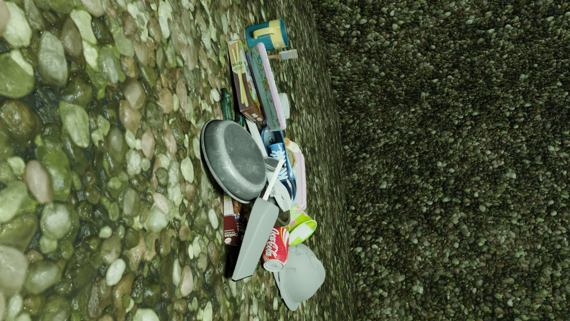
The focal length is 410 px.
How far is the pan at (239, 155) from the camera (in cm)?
90.7
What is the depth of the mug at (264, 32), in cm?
118.3
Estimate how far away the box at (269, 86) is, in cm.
102.2
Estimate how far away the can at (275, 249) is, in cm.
103.1
